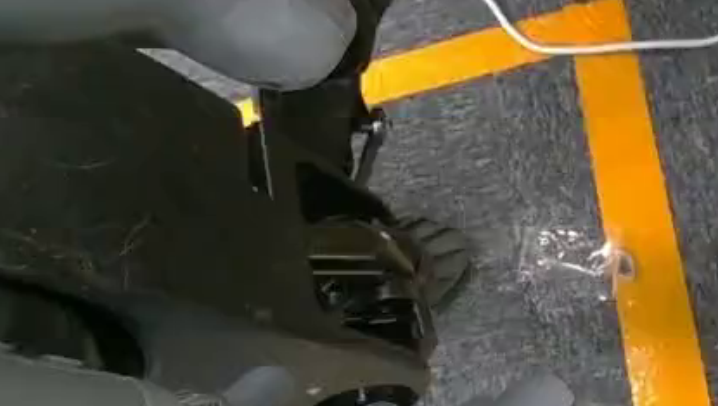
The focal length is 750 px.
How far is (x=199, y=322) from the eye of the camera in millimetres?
198

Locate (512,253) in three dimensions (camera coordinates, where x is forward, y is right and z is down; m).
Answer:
(0.640, 0.132, 0.044)

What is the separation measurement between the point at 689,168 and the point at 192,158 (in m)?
0.519

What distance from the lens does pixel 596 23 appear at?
2.348ft

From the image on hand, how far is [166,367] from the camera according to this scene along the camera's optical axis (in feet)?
0.683

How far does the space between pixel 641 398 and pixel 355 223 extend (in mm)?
388

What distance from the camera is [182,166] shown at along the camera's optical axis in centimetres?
21.7

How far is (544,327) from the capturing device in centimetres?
60.3

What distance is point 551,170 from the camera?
663 mm

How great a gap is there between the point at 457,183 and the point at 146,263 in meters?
0.518

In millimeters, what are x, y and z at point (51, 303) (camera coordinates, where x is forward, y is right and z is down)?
(172, -71, 23)

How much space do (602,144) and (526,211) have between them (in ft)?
0.293

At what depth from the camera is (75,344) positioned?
180 millimetres

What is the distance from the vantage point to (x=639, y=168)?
2.098ft

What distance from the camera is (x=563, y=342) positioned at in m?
0.593

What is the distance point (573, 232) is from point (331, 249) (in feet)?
1.381

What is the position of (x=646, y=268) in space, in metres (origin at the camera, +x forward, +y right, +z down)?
(0.600, 0.232, 0.054)

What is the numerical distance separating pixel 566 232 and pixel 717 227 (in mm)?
118
